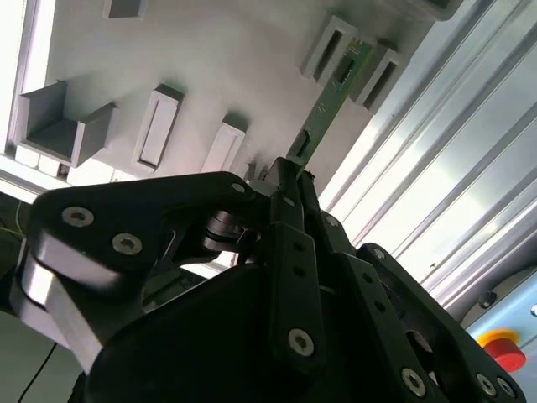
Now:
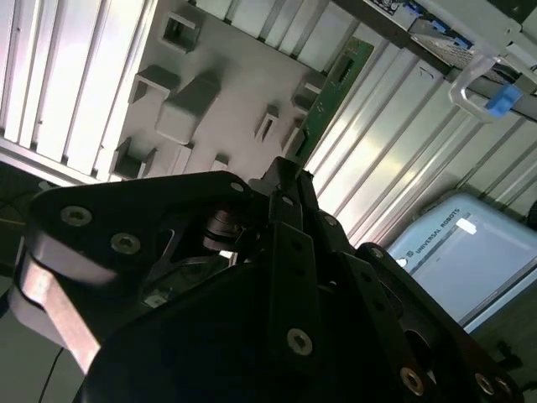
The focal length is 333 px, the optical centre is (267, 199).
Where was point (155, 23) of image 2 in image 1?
out of view
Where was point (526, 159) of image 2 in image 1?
out of view
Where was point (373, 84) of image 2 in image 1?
out of view
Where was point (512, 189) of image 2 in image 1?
out of view
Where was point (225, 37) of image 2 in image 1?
out of view
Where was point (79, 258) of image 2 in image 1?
on the gripper
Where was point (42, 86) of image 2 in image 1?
out of view
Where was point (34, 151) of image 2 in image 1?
out of view
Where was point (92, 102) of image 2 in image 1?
out of view
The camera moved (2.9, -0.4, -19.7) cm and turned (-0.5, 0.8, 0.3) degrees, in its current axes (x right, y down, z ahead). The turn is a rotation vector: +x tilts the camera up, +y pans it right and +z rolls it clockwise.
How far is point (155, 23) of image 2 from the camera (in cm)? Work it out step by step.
In image 1: out of view, so can't triangulate
Estimated depth: about 34.5 cm
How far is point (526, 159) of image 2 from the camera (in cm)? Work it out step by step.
In image 1: out of view, so can't triangulate
Estimated depth: about 42.4 cm
